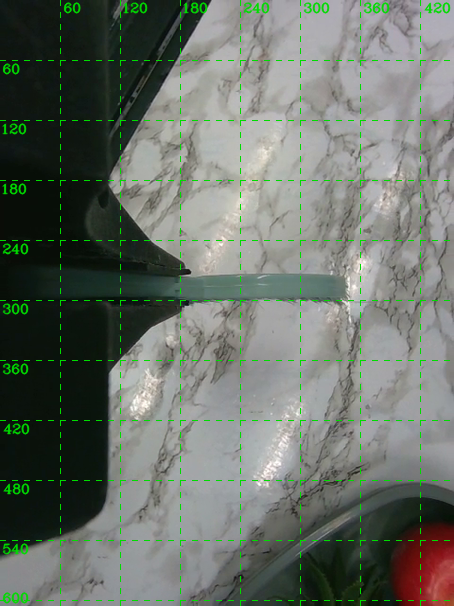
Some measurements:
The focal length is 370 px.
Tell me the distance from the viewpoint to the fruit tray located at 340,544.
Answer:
31.0 centimetres
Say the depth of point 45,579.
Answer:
34.1 centimetres
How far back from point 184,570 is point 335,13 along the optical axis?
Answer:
7.9 centimetres
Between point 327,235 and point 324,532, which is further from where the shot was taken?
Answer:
point 327,235
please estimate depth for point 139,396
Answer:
36.0 centimetres
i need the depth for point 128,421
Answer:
35.7 centimetres
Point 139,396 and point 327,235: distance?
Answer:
24.0 centimetres
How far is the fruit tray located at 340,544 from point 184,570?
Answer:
13.8 centimetres
